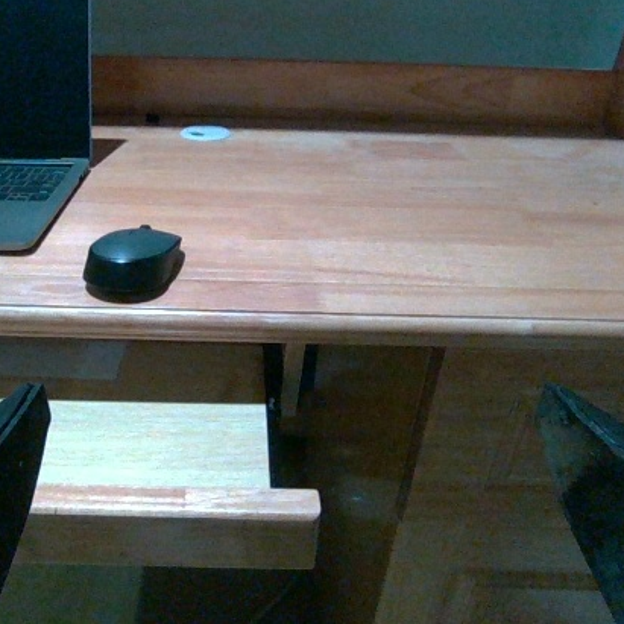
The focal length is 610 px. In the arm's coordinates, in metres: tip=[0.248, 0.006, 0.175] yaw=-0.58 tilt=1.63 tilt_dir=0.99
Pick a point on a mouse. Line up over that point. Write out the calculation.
Mouse: at (132, 263)
Spot straight below the gripper: below the image
Gap right in the image ≈ -0.076 m
Gap up in the image ≈ 0.280 m
Image right, in the arm's axes = (cos(yaw), sin(yaw)) = (cos(-0.58), sin(-0.58)) = (0.836, -0.548)
Image up, in the arm's axes = (-sin(yaw), cos(yaw)) = (0.548, 0.836)
Move = gap right · image right + gap up · image up = -0.076 · (0.836, -0.548) + 0.280 · (0.548, 0.836) = (0.090, 0.276) m
Goal = tip + move = (0.248, 0.006) + (0.090, 0.276) = (0.338, 0.282) m
Length of the move = √(0.090² + 0.276²) = 0.290 m
Already lined up (within 0.02 m)? 0.290 ≥ 0.02, so no
